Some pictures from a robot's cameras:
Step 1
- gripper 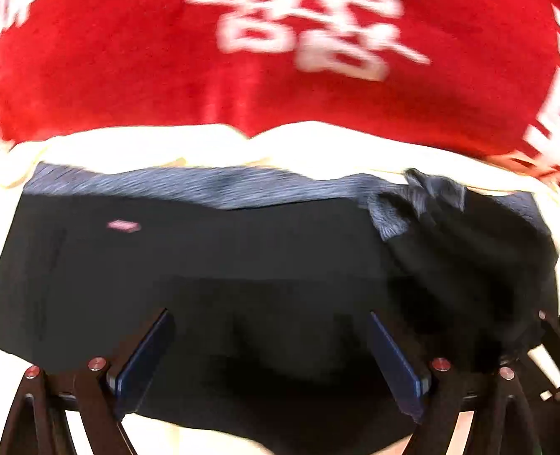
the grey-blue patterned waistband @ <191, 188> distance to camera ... 20.1 cm
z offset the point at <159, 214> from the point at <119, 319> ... 3.3 cm
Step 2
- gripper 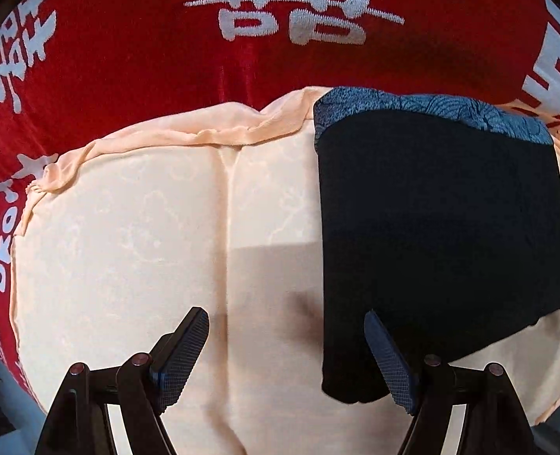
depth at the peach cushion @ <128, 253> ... 21.4 cm
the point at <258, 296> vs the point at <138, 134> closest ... the point at <258, 296>
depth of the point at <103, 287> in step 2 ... 20.8 cm
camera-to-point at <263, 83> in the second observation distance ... 21.5 cm
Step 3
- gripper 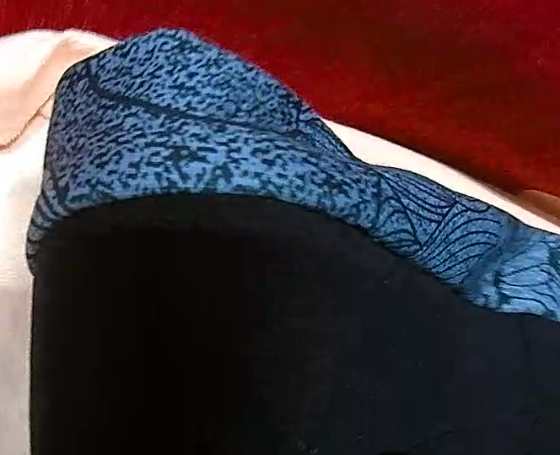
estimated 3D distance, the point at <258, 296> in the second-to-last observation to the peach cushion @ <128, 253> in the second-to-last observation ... 14.5 cm
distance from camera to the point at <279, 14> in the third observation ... 17.0 cm
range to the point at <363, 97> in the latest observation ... 20.4 cm
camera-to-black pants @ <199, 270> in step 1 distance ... 18.8 cm
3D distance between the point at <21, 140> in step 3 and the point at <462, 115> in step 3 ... 17.3 cm
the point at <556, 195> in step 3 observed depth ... 25.3 cm
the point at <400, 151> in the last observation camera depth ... 22.6 cm
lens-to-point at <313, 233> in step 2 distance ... 19.3 cm
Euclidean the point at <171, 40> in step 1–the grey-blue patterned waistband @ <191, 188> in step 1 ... 12.5 cm
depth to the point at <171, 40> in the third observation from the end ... 14.8 cm
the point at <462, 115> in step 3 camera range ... 20.8 cm
